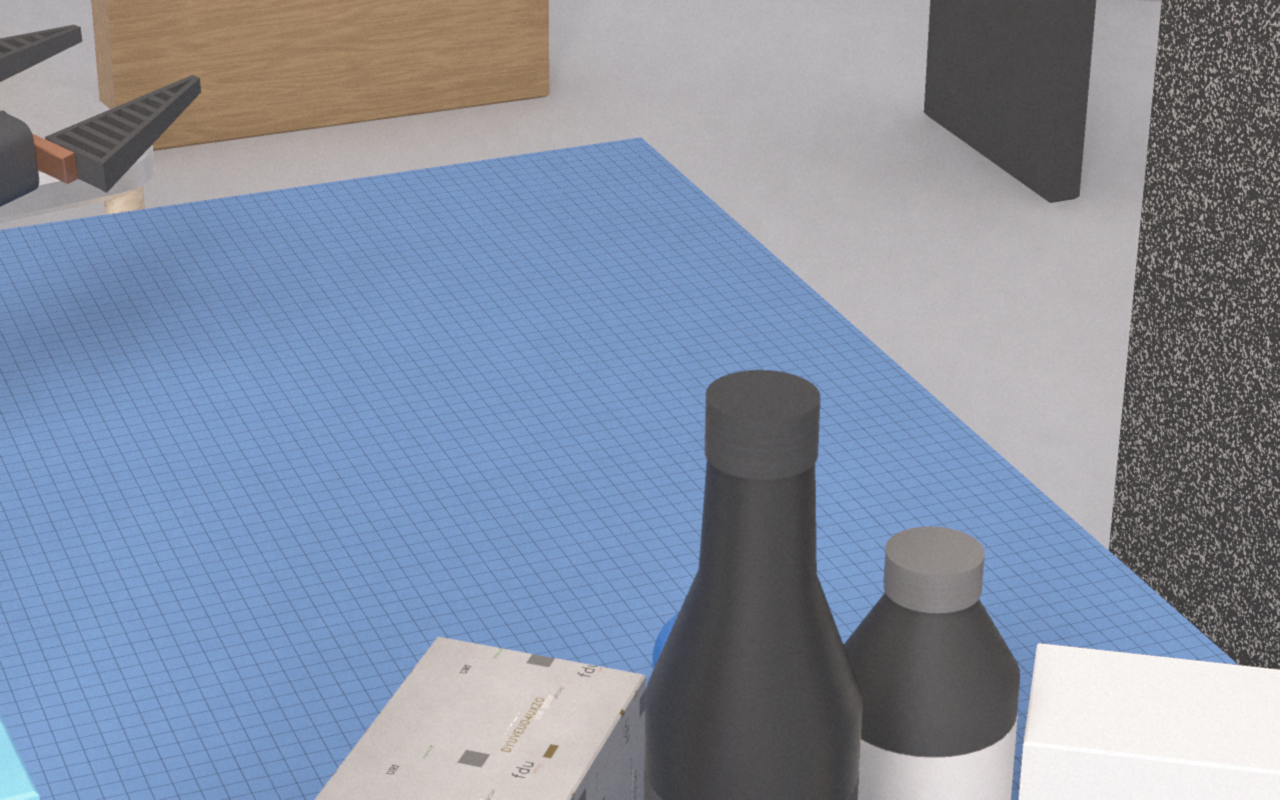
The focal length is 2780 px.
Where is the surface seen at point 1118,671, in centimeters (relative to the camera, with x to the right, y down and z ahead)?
(15.6, 8.9, 90.8)

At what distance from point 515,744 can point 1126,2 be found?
2.95 m

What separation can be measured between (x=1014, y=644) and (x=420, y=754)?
0.933ft

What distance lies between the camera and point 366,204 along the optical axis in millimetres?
1433

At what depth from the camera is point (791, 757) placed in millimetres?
741

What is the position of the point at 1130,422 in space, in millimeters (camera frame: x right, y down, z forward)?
(308, 14, 1746)

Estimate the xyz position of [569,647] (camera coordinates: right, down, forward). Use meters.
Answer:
(-0.027, 0.093, 1.049)

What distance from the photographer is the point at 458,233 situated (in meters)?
1.40

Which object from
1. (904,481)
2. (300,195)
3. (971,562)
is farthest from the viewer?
(300,195)

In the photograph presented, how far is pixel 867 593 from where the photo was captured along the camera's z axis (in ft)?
3.56

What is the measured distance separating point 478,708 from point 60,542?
29.6 cm

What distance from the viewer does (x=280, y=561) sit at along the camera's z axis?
3.626 feet

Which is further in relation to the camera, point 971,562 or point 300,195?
point 300,195

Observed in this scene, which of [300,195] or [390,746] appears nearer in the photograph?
[390,746]

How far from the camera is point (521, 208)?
1.43m

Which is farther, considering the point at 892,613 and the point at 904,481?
the point at 904,481

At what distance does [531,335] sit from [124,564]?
0.26 meters

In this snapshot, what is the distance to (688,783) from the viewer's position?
75.1 cm

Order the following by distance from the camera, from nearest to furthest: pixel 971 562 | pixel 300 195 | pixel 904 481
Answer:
pixel 971 562
pixel 904 481
pixel 300 195

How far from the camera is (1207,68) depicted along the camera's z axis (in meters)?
1.60

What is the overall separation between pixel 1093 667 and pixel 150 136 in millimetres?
404

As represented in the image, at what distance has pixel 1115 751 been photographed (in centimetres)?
86.6

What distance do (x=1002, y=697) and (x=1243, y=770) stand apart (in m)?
0.08
